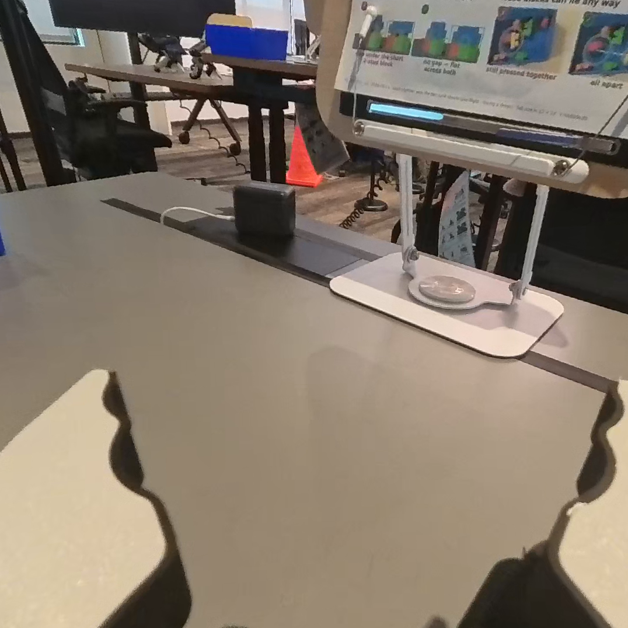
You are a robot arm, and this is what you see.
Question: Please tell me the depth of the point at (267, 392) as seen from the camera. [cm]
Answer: Depth: 36.1 cm.

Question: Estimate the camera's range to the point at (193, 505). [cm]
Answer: The camera is 26.4 cm from the point at (193, 505).

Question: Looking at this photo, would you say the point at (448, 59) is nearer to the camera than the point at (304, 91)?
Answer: Yes.

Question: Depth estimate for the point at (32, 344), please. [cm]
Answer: Close to 41.7 cm.

